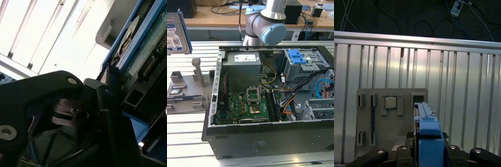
Query: Which of these is closer to the viewer: the surface at (x=114, y=107) or the surface at (x=9, y=65)?
Result: surface at (x=114, y=107)
Query: How far does the bare circuit board located at (x=157, y=39) lie from the point of view of this shot? Give it in millimeters. Number only.
Result: 108
Query: I'm trying to figure out if the surface at (x=33, y=46) or the surface at (x=9, y=107) is closer to the camera. Which?
Result: surface at (x=9, y=107)
Query: What is the depth value of the surface at (x=47, y=21)? Give it in millimeters. Number only.
Result: 402
Query: I'm wondering how far the bare circuit board located at (x=157, y=39) is from the surface at (x=47, y=21). Give it in millimeters. Number only.
Result: 322
Query: how about the surface at (x=47, y=89), is it farther than 160 millimetres from the camera
Answer yes or no.
Result: no
Query: Roughly how far is the surface at (x=114, y=107) from the surface at (x=9, y=65) in the actual scene? Give it in millimeters. Number only.
Result: 388
